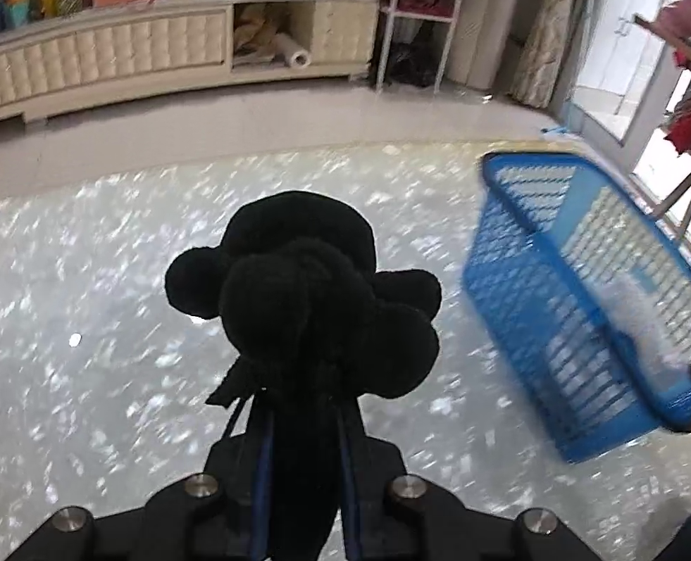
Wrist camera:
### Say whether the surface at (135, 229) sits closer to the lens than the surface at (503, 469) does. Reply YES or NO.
NO

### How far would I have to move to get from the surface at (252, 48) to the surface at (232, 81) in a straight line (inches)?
About 7.7 inches, straight-line.

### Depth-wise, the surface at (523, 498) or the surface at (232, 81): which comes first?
That's the surface at (523, 498).

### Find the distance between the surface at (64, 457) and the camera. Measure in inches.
I'd estimate 9.5 inches.

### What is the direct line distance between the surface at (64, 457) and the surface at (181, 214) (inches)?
~10.5 inches

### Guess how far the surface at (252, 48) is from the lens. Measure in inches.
59.8 inches from the camera.

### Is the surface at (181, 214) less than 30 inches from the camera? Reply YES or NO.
YES

